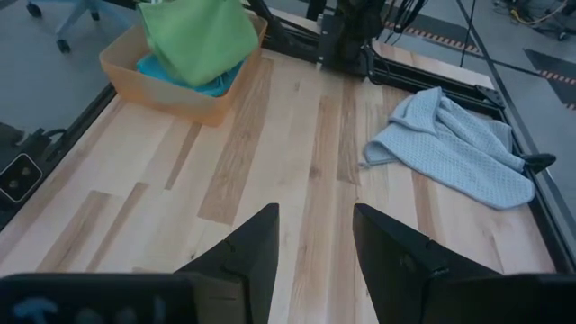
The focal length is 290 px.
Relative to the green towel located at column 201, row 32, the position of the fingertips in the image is lower.
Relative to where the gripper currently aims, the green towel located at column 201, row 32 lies 14.3 centimetres to the left and 8.6 centimetres up.
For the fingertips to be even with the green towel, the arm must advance 37.6 centimetres.
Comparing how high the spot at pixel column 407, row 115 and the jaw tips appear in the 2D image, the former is higher.
